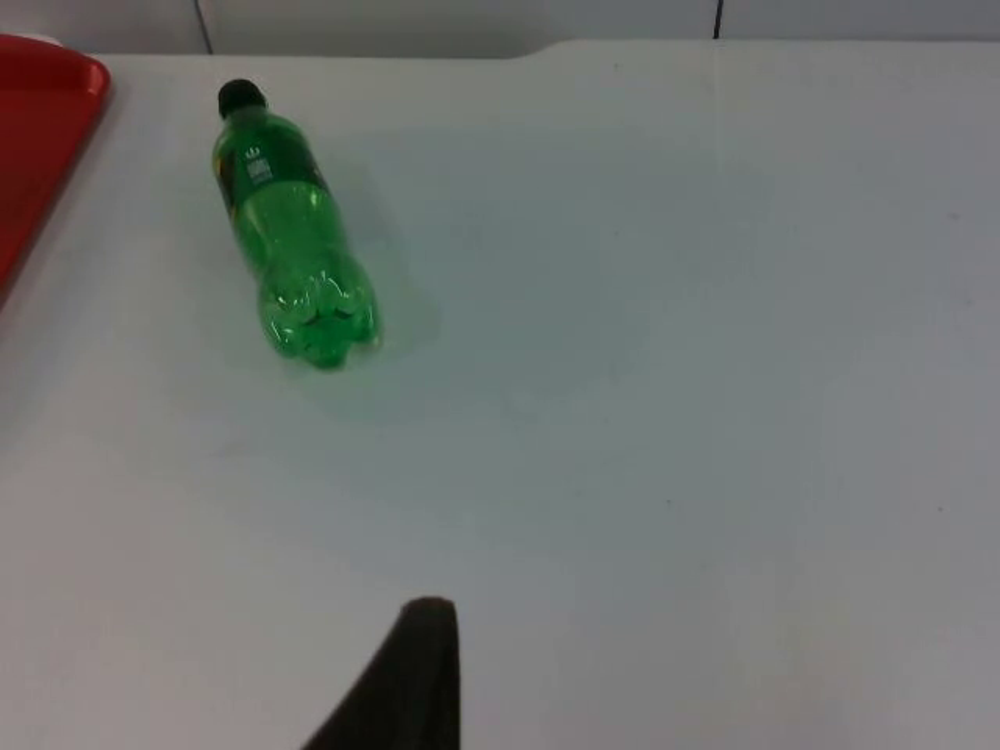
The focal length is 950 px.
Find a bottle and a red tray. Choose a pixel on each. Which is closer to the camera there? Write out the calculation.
Bottle: at (317, 311), depth ~ 50.0 cm
Red tray: at (53, 89), depth ~ 70.5 cm
Depths: 50.0 < 70.5
Closer to the camera: bottle
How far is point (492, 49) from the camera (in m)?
0.762
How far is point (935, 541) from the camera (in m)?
0.447
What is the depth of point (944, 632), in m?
0.418
